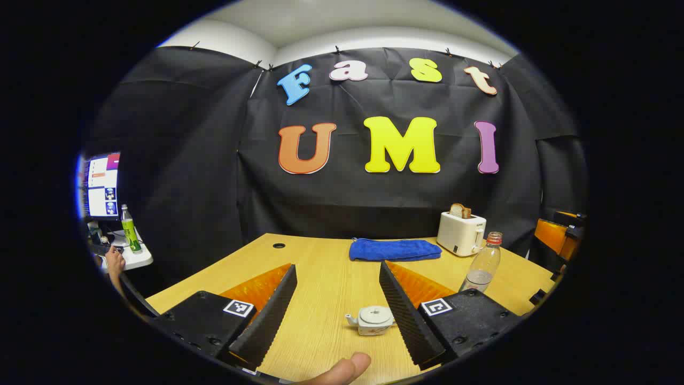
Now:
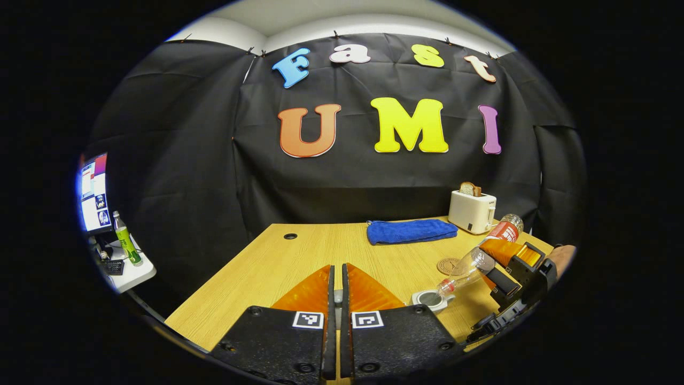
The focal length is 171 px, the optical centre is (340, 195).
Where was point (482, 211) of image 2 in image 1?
[469, 233]
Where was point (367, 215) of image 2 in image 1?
[357, 232]
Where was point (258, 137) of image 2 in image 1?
[259, 152]
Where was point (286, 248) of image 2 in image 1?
[271, 255]
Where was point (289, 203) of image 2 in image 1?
[284, 216]
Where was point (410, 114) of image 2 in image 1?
[402, 134]
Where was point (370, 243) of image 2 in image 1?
[349, 258]
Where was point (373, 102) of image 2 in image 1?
[366, 122]
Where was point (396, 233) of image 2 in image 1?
[377, 251]
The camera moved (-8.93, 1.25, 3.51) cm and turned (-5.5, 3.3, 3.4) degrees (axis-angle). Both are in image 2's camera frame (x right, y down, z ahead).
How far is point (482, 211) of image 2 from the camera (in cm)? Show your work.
In image 1: (469, 233)
Lens distortion: too large to triangulate
Depth ≈ 47.5 cm
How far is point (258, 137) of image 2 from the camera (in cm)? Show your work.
In image 1: (259, 152)
Lens distortion: too large to triangulate
Depth ≈ 71.9 cm
